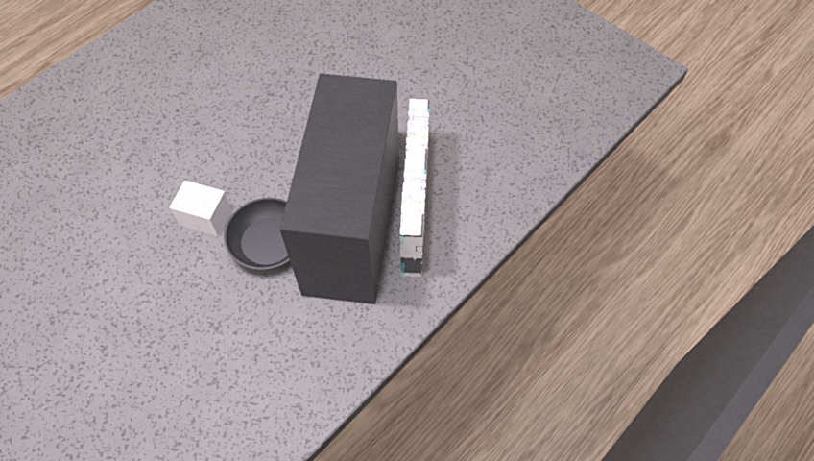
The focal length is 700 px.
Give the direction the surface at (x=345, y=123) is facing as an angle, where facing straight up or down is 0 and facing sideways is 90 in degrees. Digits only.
0
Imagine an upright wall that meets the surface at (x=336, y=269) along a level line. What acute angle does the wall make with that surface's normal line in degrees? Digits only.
90
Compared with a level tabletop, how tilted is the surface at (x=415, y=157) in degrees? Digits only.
0
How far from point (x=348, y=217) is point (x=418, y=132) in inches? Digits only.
8.2
